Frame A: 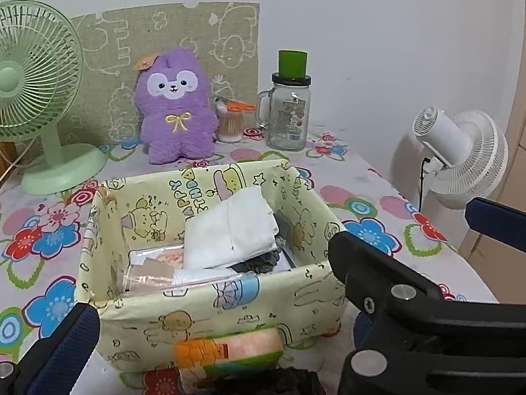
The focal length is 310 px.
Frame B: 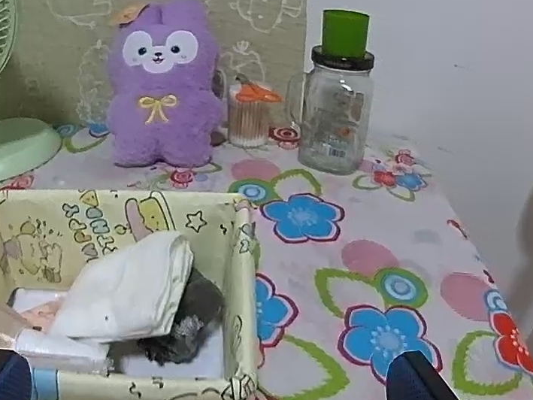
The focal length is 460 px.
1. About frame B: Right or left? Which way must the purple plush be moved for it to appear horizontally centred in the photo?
right
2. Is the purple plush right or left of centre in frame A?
left
